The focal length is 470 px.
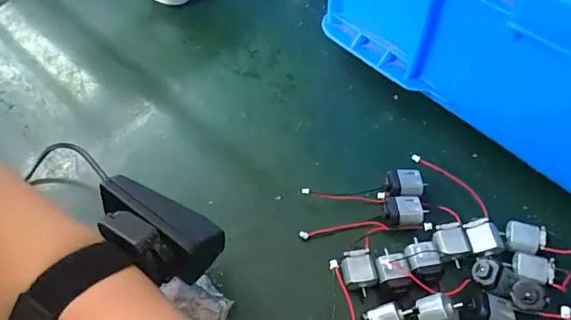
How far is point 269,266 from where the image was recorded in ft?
0.977

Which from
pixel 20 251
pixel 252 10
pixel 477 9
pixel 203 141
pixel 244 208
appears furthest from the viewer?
pixel 252 10

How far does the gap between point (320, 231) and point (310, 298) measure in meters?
0.045

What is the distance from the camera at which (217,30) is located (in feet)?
1.445

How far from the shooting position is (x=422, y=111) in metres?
0.356

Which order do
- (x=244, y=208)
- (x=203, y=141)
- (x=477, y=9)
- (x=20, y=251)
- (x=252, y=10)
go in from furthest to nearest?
(x=252, y=10), (x=203, y=141), (x=244, y=208), (x=477, y=9), (x=20, y=251)

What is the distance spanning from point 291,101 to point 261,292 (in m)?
0.157

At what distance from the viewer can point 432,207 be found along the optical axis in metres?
0.305

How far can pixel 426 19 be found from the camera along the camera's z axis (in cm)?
30.7

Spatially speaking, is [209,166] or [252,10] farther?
[252,10]

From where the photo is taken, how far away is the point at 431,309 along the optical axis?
10.14 inches

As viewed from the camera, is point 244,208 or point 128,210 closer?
point 128,210

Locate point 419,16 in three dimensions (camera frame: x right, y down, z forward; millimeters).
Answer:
(89, -96, 309)

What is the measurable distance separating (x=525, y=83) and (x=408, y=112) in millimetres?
92

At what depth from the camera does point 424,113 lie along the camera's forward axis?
0.355 metres

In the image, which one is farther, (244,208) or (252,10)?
(252,10)

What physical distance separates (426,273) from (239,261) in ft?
0.378

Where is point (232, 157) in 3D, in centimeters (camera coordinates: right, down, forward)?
(-4.0, -0.2, 34.8)

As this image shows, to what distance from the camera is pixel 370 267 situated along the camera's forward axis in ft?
0.912

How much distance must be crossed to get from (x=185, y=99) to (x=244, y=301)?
0.180m

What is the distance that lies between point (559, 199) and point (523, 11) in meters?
0.136

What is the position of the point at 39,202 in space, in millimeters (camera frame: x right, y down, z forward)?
(-128, 22, 242)

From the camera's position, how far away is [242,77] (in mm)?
396
